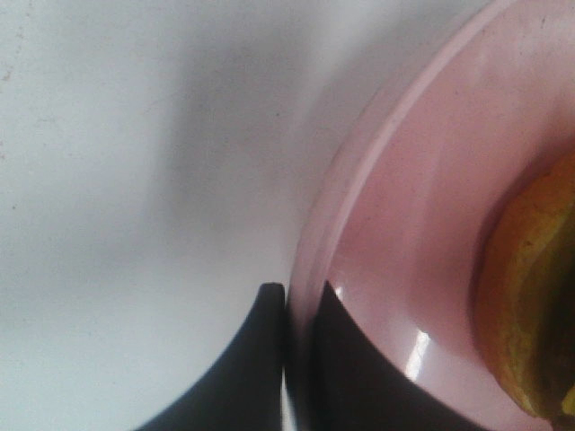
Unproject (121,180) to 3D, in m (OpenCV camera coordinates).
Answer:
(-0.049, -0.005, 0.133)

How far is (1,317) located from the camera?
130mm

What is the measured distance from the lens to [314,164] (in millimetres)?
158

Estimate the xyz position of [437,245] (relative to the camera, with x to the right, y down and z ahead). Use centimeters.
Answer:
(4.6, 1.4, 13.9)

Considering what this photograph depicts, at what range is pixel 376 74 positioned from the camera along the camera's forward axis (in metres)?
0.158

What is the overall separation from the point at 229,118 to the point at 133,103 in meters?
0.028

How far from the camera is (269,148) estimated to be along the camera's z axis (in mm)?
149

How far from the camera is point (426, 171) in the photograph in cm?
12.9

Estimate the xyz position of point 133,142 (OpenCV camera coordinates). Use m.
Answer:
(-0.045, -0.017, 0.131)

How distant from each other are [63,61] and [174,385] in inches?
4.39

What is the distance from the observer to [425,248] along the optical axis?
0.452ft

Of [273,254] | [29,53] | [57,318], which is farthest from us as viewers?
[273,254]

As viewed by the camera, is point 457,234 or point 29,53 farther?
point 457,234

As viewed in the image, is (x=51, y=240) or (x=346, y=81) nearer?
(x=51, y=240)

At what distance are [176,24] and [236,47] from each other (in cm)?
1.8

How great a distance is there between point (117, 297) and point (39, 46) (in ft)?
0.248

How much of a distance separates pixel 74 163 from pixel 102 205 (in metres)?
0.014

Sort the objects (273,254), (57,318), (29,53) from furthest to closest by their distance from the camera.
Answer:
(273,254) > (57,318) > (29,53)

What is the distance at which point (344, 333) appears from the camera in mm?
86

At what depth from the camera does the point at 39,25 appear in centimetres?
11.5

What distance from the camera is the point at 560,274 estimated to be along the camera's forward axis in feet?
0.429

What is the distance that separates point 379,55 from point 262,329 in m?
0.107
